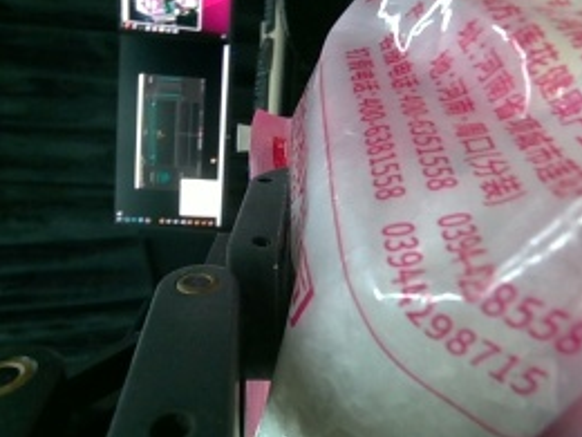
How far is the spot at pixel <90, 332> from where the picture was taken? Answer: 242 centimetres.
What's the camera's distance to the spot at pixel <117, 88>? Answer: 205 centimetres.
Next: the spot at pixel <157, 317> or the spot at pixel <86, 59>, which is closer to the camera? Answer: The spot at pixel <157, 317>.
